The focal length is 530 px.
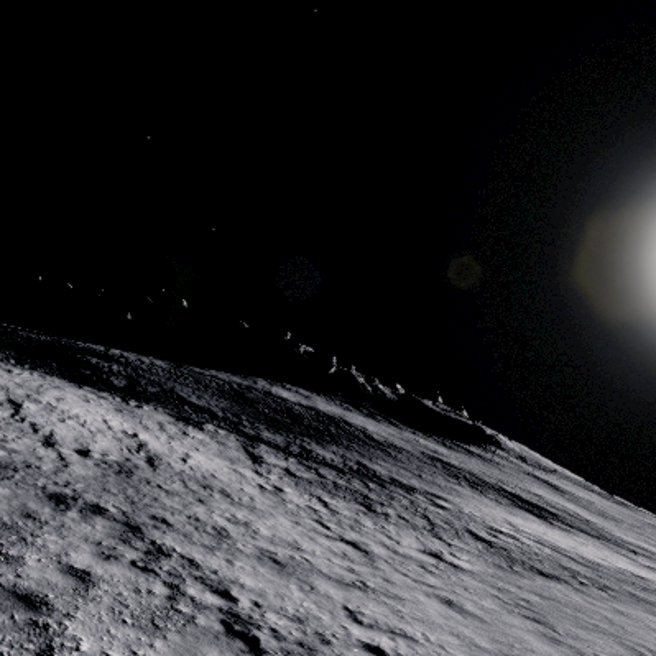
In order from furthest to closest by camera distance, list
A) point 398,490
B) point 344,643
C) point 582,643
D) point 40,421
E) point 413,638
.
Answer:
point 398,490 → point 40,421 → point 582,643 → point 413,638 → point 344,643

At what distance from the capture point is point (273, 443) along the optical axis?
31.0 meters

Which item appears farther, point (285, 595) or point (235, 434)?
point (235, 434)

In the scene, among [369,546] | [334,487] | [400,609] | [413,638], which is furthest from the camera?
[334,487]

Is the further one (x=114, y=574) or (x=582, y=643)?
(x=582, y=643)

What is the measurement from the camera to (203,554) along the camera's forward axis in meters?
10.1

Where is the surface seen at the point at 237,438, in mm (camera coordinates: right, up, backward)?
(-4444, -5730, -29118)

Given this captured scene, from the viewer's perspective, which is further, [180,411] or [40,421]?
[180,411]

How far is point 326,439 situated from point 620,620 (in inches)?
970

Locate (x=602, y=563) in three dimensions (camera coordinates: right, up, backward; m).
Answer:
(13.18, -11.19, -24.69)

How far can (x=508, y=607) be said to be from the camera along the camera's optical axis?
12.3 m

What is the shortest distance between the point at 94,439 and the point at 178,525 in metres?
8.51

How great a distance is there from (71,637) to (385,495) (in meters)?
20.1

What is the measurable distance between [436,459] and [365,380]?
112 feet

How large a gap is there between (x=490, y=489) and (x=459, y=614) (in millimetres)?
31346

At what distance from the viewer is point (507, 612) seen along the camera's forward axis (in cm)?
1178

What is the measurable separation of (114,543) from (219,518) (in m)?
4.15

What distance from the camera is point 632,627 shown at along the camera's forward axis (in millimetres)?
13696

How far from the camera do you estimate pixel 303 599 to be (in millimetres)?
9121

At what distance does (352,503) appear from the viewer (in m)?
21.1

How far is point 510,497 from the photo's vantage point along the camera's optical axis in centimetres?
3915

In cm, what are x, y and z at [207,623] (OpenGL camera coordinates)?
(-141, -368, -723)

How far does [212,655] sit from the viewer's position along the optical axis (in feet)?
21.1
